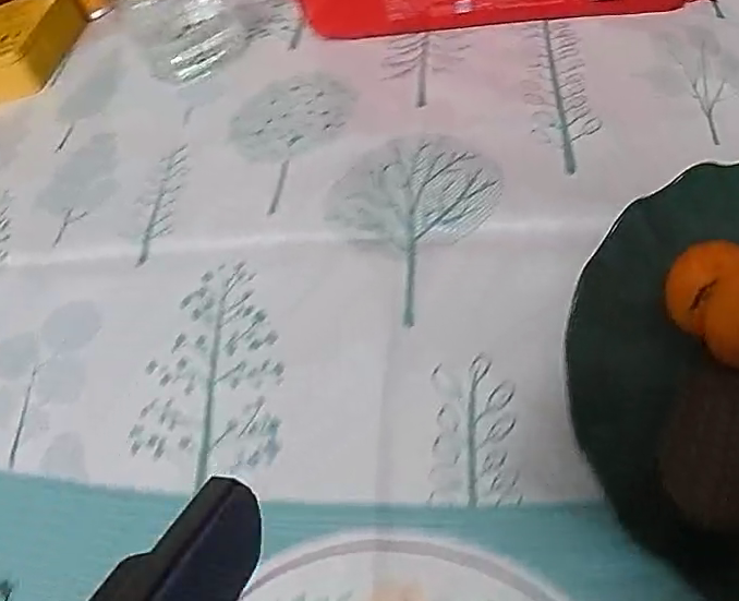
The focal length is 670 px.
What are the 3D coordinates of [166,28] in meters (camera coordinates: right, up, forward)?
(-0.163, 0.201, 0.467)

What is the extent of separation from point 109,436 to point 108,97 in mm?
287

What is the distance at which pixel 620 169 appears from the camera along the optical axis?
348 millimetres

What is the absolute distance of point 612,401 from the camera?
26.1 centimetres

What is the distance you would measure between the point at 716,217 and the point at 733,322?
96 mm

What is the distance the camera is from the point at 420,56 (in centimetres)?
43.5

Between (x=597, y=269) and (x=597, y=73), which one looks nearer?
(x=597, y=269)

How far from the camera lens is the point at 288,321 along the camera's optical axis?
0.342m

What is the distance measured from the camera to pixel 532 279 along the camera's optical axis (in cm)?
32.3

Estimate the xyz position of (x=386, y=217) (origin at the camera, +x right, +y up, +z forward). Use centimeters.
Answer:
(0.9, 4.5, 36.3)

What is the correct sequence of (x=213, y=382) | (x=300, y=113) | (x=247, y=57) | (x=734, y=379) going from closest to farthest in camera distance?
(x=734, y=379)
(x=213, y=382)
(x=300, y=113)
(x=247, y=57)

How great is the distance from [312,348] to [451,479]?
96 millimetres

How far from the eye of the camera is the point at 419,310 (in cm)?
32.8

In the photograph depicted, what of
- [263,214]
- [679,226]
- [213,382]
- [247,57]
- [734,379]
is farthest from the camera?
[247,57]

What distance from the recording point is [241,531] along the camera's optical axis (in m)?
0.110

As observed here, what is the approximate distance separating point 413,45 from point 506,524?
1.063ft

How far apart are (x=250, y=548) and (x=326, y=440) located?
19.1cm

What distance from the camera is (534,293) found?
319 mm

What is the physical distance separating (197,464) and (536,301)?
182 millimetres

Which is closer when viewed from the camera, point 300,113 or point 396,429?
point 396,429

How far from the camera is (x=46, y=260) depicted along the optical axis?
408 mm

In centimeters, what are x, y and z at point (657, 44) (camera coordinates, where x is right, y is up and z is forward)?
(18.8, 17.6, 39.9)

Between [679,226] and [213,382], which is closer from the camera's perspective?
[679,226]
